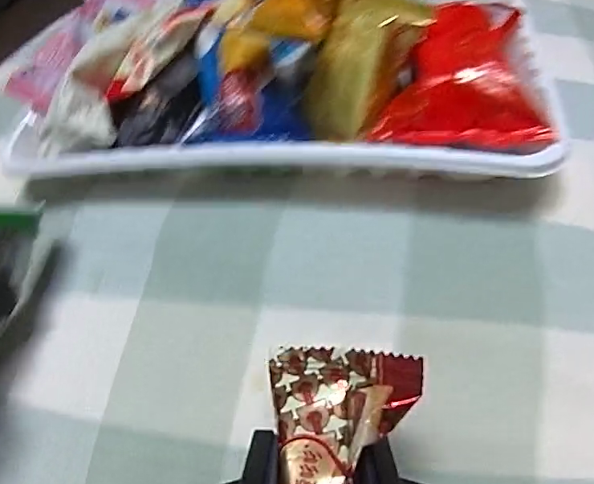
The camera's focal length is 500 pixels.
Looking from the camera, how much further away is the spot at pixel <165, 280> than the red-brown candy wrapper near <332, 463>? 10.5 cm
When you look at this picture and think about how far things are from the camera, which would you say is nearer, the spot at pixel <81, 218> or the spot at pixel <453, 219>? The spot at pixel <453, 219>
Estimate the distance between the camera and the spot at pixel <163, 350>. 18.4 cm
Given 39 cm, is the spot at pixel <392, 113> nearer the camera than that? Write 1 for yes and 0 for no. 1
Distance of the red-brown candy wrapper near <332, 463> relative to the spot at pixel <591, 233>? 15.4 cm
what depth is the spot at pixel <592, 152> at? 20.8 cm
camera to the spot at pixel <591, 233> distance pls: 18.2 cm
